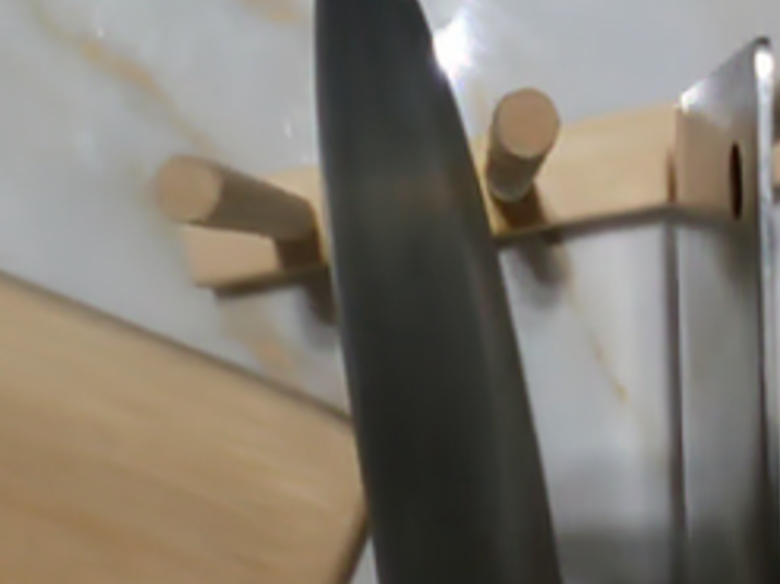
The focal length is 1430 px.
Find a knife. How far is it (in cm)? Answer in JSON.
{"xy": [465, 525], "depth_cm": 25.3}
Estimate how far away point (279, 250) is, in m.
0.274
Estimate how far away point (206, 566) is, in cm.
27.5
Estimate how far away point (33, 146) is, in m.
0.288
